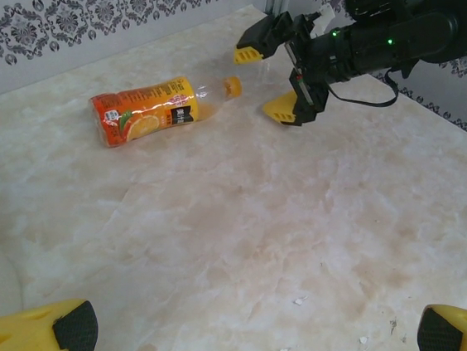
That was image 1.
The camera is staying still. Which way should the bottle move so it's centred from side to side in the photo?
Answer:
right
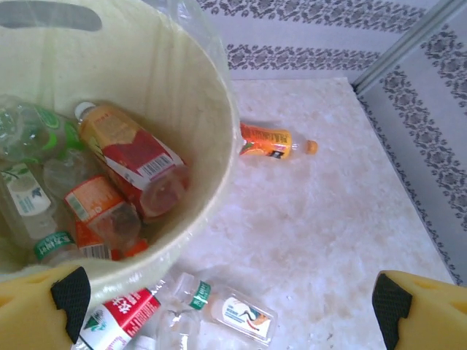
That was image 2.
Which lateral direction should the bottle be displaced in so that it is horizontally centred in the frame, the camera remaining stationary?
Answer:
right
